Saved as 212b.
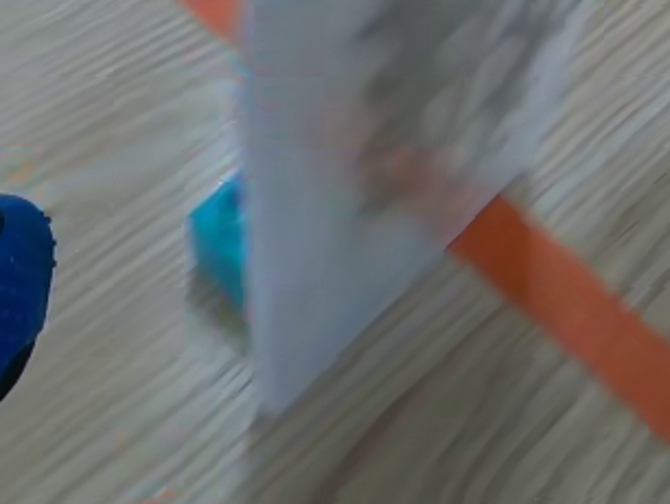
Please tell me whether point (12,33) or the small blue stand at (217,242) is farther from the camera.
point (12,33)
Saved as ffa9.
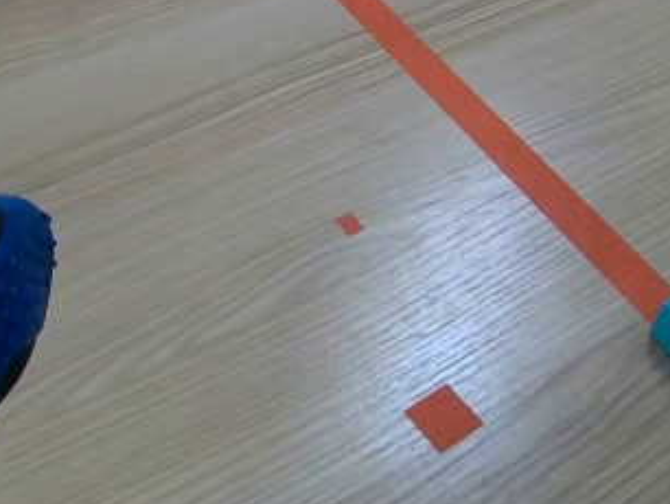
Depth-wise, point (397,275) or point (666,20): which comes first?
point (397,275)
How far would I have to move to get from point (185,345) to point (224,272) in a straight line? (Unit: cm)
3.4 cm
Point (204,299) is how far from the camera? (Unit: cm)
32.3 cm
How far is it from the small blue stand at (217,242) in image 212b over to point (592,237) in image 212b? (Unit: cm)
8.3 cm
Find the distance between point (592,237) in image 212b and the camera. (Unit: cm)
19.2 cm
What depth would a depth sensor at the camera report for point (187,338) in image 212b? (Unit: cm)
17.4 cm
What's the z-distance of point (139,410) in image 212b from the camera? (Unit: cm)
16.6 cm
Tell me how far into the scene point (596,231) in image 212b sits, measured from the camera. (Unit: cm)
19.3 cm
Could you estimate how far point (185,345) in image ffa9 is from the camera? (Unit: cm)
31.1 cm
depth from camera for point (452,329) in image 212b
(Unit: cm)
17.9 cm
